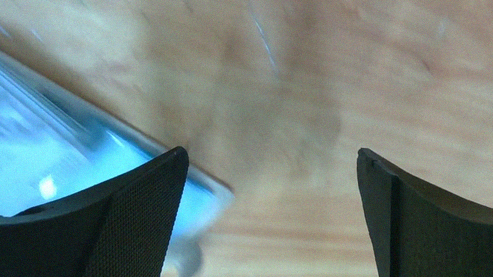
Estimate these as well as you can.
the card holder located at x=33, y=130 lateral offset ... left: 104 mm
